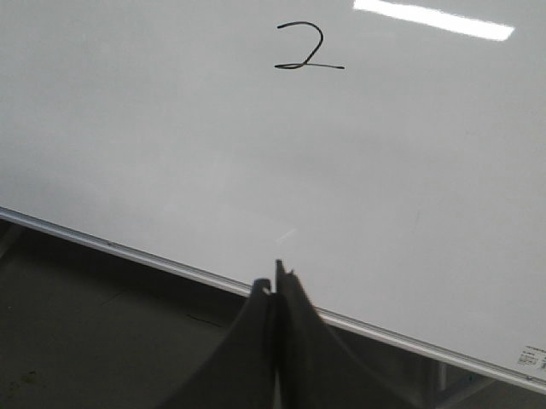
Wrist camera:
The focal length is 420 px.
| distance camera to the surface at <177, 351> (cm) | 117.4 |
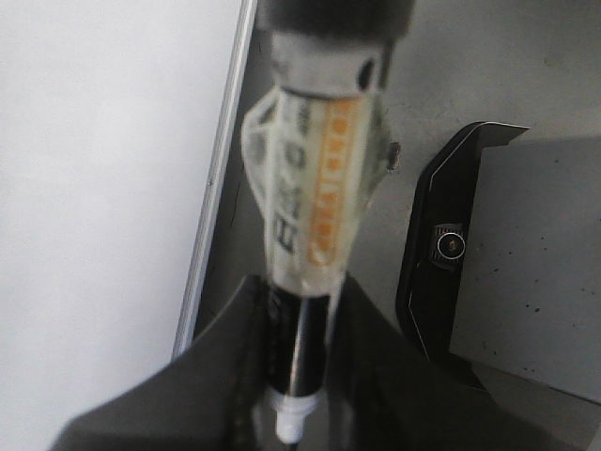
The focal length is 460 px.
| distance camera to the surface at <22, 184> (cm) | 29.5 |
